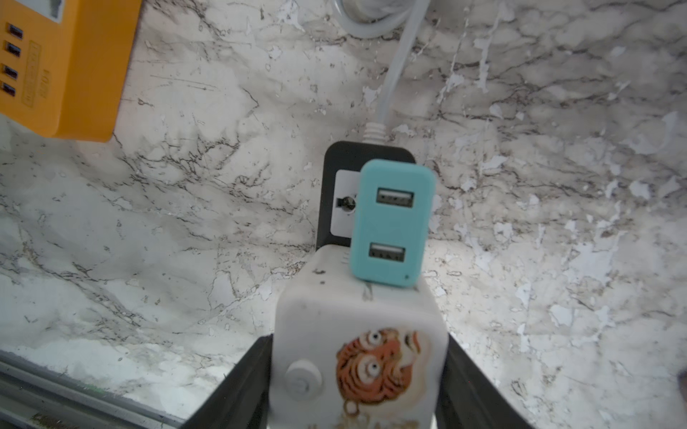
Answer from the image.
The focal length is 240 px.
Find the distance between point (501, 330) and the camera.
0.164 metres
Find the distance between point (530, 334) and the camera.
0.162 metres
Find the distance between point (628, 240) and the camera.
0.146 metres
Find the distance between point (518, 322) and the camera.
0.161 metres
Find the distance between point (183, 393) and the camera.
0.203 metres
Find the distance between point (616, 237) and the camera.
0.147 metres
